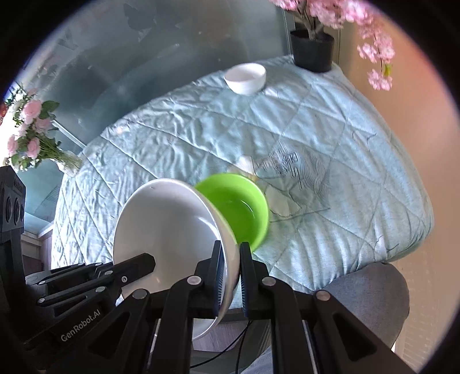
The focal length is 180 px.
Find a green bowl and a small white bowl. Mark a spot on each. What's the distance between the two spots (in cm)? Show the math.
Green bowl: at (238, 199), depth ~ 24.1 cm
Small white bowl: at (249, 72), depth ~ 34.6 cm
Difference in the image plane ~ 31.1 cm
Depth difference = 34.6 - 24.1 = 10.5 cm
Total distance = sqrt(difference in the image plane**2 + depth difference**2) = sqrt(31.1**2 + 10.5**2) = 32.8 cm
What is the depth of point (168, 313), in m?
0.045
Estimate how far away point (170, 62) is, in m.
0.466
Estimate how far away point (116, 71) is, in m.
0.406
